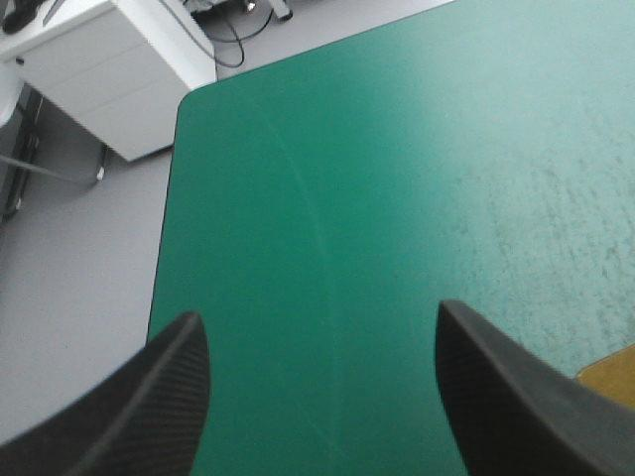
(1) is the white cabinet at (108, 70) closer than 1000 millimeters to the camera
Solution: No.
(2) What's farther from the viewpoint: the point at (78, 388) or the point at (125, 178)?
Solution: The point at (125, 178) is further away.
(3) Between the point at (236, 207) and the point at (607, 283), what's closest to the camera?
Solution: The point at (607, 283), I think.
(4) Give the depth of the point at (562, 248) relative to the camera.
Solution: 392 millimeters from the camera.
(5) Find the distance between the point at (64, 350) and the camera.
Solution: That's 1565 millimeters.
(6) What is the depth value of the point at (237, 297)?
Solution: The point at (237, 297) sits about 479 millimeters away.
